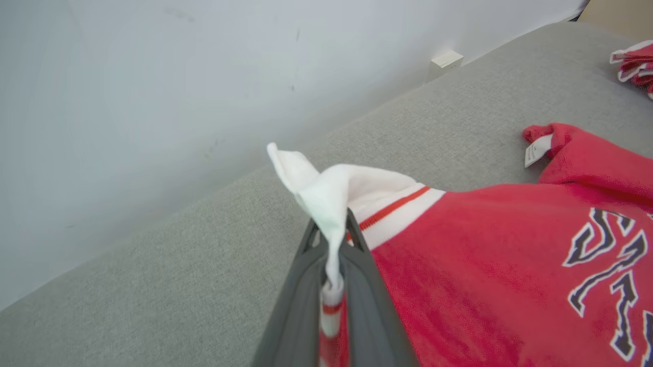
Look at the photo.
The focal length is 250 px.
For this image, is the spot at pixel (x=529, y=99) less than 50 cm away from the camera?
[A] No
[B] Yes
B
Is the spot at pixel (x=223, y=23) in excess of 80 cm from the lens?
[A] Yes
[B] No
B
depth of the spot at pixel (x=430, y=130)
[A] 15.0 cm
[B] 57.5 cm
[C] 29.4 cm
C
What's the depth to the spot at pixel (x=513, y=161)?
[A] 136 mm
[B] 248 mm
B
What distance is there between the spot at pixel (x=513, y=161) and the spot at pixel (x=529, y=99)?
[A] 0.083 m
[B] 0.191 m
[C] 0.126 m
C
